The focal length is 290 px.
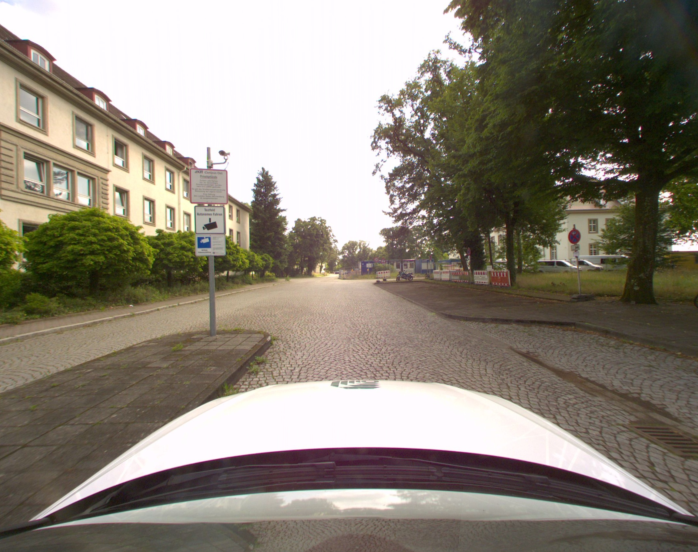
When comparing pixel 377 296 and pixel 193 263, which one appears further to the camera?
pixel 193 263

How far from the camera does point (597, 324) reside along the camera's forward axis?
7.02 meters

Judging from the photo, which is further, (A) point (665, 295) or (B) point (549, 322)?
(A) point (665, 295)

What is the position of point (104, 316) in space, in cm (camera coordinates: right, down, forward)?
(-972, 158, 1177)

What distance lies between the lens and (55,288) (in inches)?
588

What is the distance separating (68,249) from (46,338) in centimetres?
518

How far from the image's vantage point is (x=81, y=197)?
18.1 m

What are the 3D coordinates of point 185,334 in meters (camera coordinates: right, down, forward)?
(-3.48, 1.23, 6.31)

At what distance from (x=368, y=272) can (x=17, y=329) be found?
45.3m

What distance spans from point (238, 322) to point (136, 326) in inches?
132

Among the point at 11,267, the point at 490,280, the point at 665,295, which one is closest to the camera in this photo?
the point at 11,267

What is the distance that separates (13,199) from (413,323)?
19.6 m

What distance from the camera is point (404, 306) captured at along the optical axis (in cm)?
1275

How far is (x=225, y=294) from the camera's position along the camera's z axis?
73.8 ft

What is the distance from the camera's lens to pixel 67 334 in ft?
29.2

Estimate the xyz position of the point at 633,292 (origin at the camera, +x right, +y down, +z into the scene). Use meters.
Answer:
(9.49, 0.56, 9.77)

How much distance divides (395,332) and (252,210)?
42.8 meters

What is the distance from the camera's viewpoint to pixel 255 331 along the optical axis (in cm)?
649

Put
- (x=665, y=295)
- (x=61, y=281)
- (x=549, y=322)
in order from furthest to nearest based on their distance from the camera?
1. (x=61, y=281)
2. (x=665, y=295)
3. (x=549, y=322)

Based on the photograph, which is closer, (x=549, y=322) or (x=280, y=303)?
(x=549, y=322)

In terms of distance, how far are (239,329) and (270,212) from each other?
44551 millimetres

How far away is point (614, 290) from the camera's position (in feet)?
40.2

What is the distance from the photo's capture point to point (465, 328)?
800cm
